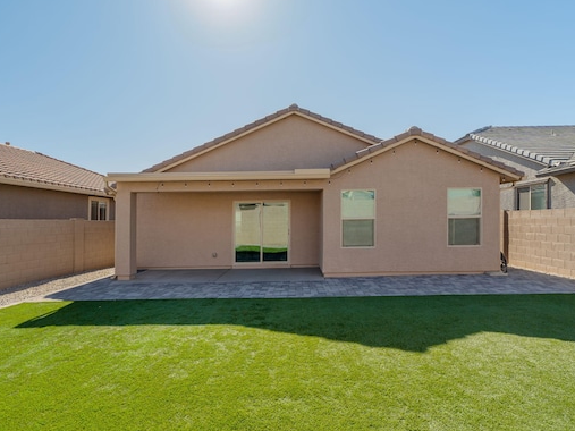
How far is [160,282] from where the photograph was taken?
9.78 meters

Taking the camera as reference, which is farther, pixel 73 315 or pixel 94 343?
pixel 73 315

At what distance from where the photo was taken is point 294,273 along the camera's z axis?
10.7 meters

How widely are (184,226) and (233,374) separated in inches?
364

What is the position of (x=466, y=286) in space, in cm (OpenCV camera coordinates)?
(527, 208, 852)

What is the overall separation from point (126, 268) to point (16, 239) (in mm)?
3291

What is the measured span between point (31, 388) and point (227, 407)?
256 centimetres

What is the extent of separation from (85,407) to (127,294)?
18.4 ft

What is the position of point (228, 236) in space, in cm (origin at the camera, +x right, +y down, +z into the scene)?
(-245, 88, 1228)

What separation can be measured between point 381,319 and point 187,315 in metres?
4.16

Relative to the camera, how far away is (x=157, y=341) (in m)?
5.08

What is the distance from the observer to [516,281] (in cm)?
898

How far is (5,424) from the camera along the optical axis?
9.90ft

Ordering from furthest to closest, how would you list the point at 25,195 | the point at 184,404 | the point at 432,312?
1. the point at 25,195
2. the point at 432,312
3. the point at 184,404

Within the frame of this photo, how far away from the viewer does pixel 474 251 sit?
9.95 metres

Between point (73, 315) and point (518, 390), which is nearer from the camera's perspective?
point (518, 390)

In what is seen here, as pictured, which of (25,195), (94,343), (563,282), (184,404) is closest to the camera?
(184,404)

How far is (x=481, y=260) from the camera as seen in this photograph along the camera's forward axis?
9939 millimetres

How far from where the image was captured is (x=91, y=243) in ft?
40.5

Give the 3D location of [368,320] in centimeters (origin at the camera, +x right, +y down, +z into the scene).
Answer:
(164, 213, 591)

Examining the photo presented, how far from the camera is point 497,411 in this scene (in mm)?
3085

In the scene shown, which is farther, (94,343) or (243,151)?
(243,151)

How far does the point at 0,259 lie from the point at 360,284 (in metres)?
10.8
